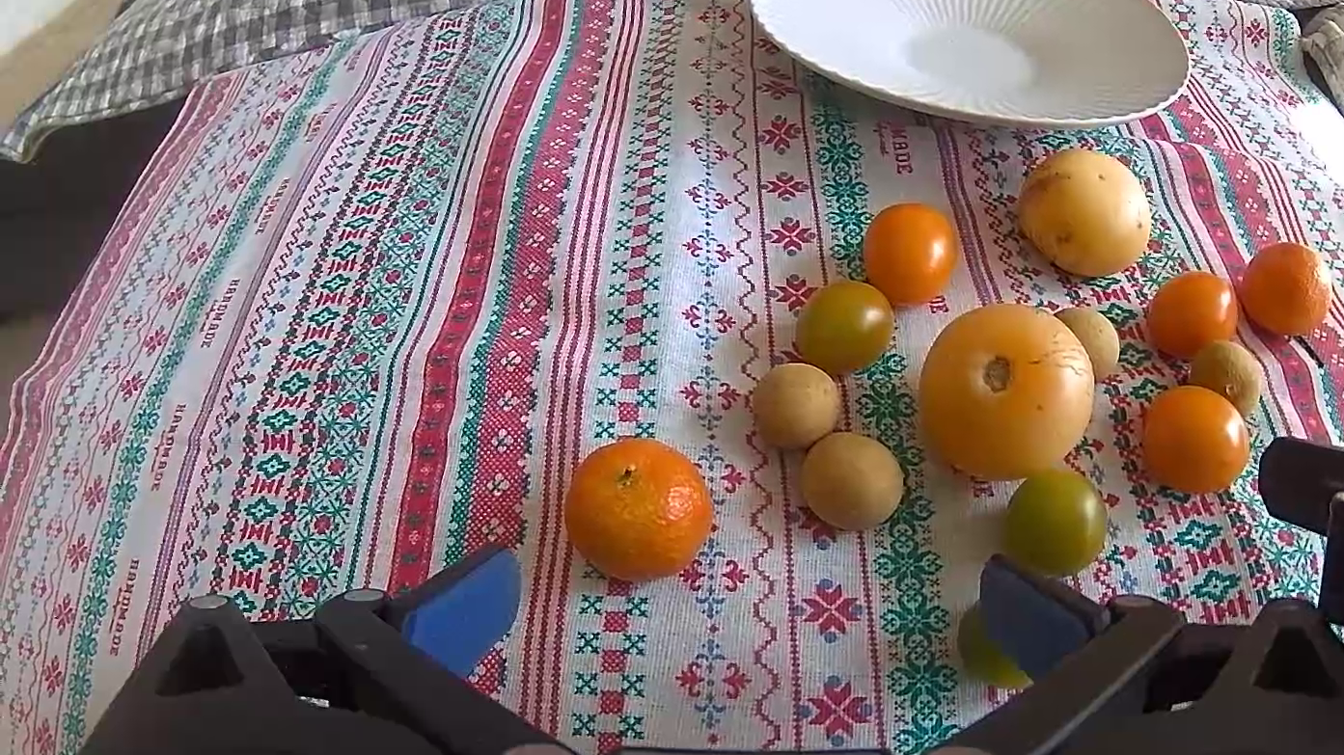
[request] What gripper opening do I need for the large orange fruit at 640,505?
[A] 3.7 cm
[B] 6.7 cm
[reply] [A] 3.7 cm
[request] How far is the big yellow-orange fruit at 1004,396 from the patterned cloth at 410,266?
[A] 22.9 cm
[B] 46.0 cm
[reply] [A] 22.9 cm
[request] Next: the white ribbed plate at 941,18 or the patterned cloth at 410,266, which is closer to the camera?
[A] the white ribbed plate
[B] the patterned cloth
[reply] [B] the patterned cloth
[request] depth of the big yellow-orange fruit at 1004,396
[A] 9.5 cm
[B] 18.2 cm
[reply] [B] 18.2 cm
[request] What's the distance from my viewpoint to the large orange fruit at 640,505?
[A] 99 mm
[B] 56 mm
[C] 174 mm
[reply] [C] 174 mm
